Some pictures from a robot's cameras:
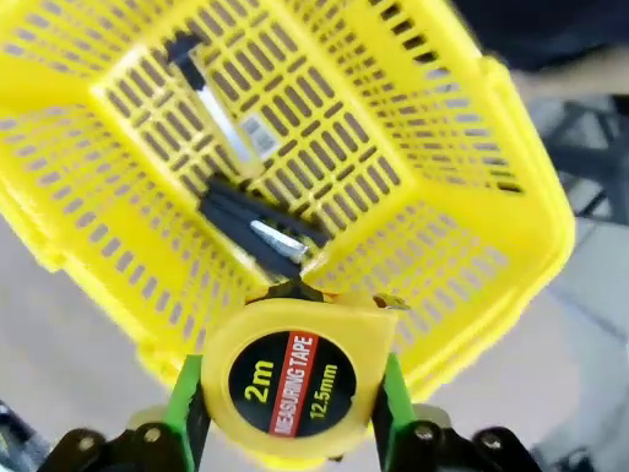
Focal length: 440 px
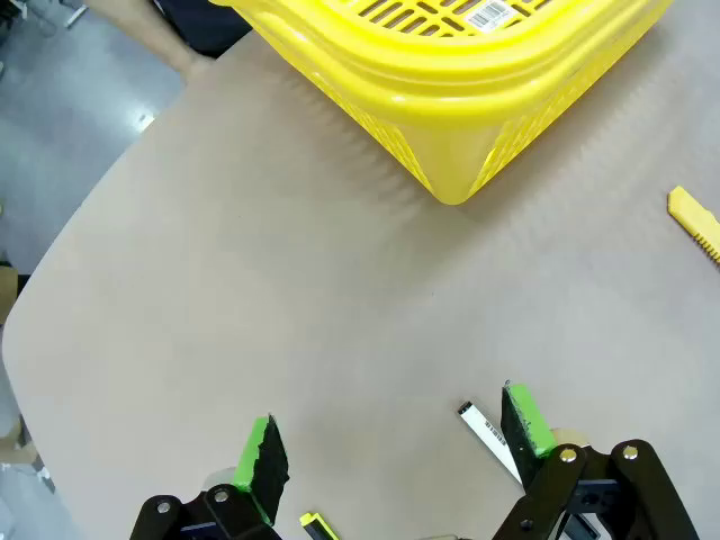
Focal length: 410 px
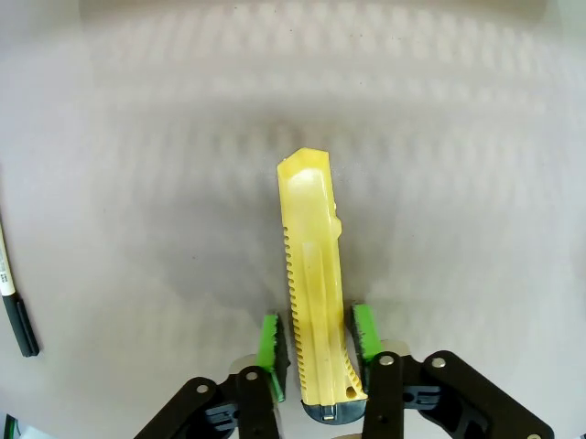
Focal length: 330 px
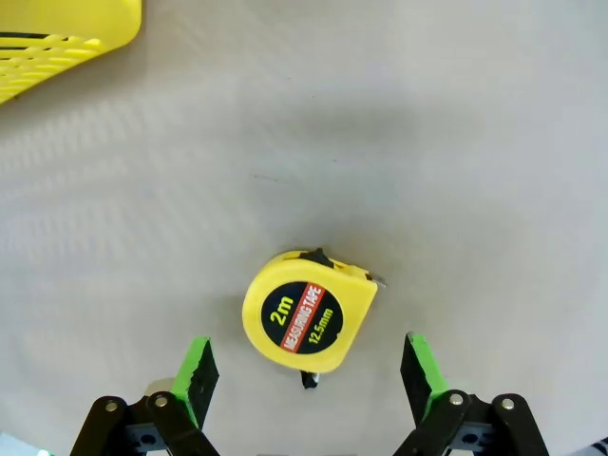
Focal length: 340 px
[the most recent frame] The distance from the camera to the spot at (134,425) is 8.5 cm.
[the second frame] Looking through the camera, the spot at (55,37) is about 187.5 cm away.
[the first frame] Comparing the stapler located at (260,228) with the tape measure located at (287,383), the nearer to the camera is the tape measure.
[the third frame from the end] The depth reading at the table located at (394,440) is 23.4 cm.
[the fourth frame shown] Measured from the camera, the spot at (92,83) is 15.9 cm away.
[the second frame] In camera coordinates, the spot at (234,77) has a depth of 30.0 cm.
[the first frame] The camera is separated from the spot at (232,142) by 38.5 cm.
